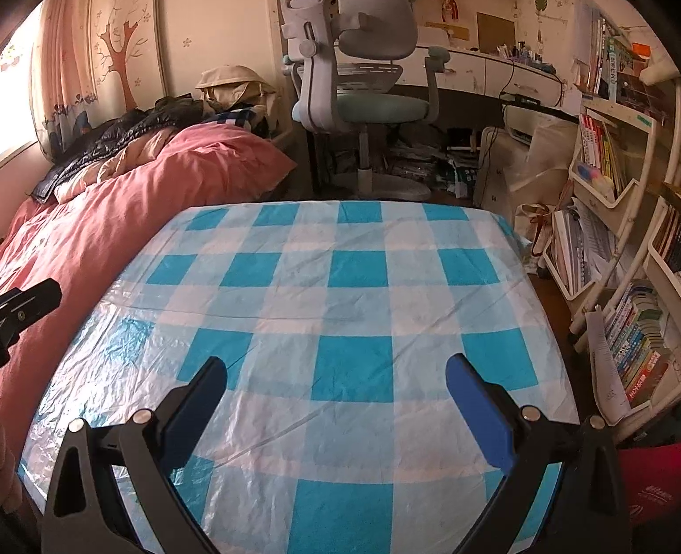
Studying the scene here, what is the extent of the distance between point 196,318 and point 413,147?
150.3cm

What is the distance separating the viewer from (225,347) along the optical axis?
203mm

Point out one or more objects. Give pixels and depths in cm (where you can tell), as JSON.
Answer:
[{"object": "long desk", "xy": [491, 71]}, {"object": "blue-and-white checked cloth", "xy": [354, 296], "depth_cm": 23.7}]

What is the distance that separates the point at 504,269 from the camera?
0.799 feet

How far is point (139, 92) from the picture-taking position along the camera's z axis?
89.0cm

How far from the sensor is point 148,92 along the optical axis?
2.942 ft

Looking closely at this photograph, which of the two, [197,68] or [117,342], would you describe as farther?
[197,68]

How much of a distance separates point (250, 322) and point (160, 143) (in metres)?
0.78

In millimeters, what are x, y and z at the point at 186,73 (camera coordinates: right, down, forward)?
(-738, -1000, 875)

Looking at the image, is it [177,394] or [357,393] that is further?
[357,393]

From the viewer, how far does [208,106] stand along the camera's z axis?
78.0cm

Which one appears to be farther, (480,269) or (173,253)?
(173,253)

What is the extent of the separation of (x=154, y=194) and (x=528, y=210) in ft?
3.39

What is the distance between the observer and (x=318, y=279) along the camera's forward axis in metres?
0.26

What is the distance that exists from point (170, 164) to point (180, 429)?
0.57 metres

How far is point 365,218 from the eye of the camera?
1.096ft

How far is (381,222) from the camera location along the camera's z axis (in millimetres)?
325

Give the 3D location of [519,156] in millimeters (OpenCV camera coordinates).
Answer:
(627, -424, 727)
